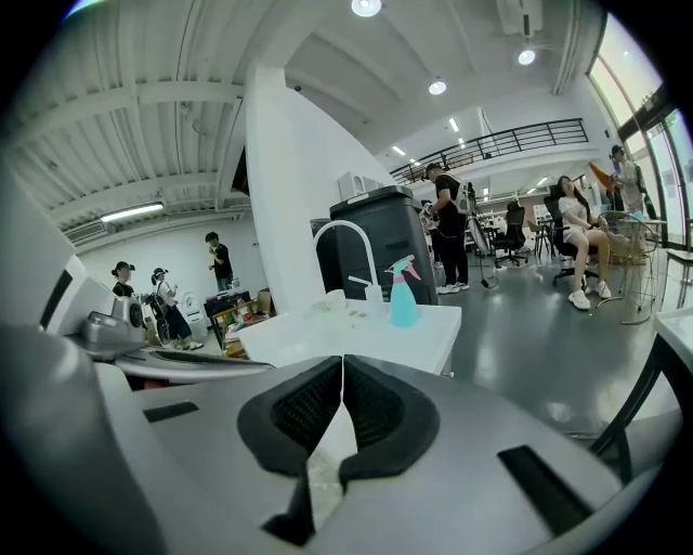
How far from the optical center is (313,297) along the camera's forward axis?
0.884m

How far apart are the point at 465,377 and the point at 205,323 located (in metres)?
4.346

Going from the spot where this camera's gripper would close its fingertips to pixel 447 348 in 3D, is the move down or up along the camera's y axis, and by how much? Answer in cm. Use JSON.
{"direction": "down", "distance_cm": 11.1}

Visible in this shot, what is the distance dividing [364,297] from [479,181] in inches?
229.01

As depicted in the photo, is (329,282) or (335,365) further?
(329,282)

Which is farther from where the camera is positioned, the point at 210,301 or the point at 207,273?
the point at 207,273

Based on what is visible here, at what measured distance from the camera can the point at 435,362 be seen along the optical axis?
0.270m

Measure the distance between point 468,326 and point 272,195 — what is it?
159.9 cm

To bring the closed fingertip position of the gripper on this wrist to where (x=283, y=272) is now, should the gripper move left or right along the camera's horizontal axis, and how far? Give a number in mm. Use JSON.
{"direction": "left", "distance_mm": 297}

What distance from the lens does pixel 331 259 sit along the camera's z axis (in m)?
1.341

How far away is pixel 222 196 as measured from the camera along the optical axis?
2539 mm

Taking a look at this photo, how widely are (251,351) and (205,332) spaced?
3.738 m

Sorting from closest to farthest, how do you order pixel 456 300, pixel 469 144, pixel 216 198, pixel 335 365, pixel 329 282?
pixel 335 365, pixel 329 282, pixel 456 300, pixel 216 198, pixel 469 144

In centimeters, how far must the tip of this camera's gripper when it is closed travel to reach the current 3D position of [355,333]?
40.3

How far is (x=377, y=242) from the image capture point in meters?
0.902

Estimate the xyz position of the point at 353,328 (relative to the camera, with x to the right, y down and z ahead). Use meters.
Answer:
(0.027, 0.177, 0.521)

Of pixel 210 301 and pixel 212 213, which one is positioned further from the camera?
pixel 212 213

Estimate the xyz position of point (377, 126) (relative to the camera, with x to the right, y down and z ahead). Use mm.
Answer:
(1006, -4686, 4039)

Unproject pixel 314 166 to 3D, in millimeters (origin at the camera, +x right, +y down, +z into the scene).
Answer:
(-420, -1485, 1971)

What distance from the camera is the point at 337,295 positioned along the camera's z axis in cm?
70.0

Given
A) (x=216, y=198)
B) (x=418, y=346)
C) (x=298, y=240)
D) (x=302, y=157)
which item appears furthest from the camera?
(x=216, y=198)

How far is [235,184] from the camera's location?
7.949 ft

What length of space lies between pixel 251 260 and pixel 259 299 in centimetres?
235.4

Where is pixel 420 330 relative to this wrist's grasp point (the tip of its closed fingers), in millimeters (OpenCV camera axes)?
(207, 93, 294)

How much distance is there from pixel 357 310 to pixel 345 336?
18.5 centimetres

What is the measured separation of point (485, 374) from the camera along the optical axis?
61.7 centimetres

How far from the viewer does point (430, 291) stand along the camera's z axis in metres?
0.871
